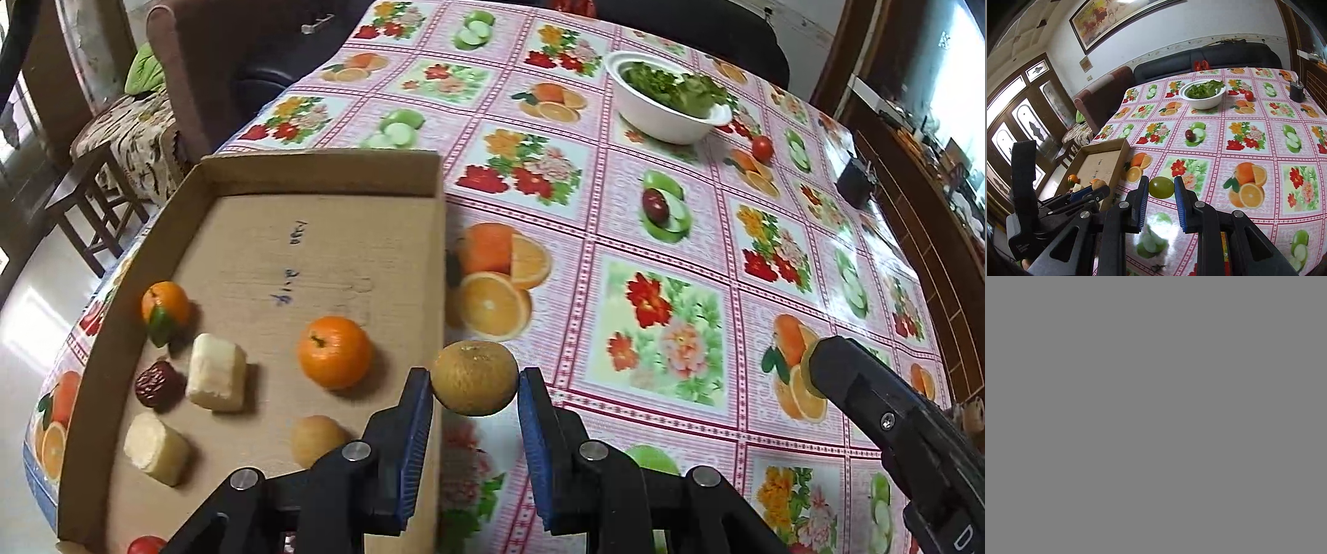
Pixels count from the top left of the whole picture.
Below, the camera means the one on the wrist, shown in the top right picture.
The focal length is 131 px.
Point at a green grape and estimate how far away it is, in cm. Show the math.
Location: (1161, 187)
Opposite edges: (1161, 176), (1161, 199)
Size in the image = 199 − 176 = 23 px
Physical size ≈ 2.1 cm
Depth = focal length × physical size / size in the image = 131 × 2.1 / 23 = 12.0 cm
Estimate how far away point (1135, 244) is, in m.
0.173
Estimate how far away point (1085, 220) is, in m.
0.058
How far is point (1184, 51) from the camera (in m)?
1.273
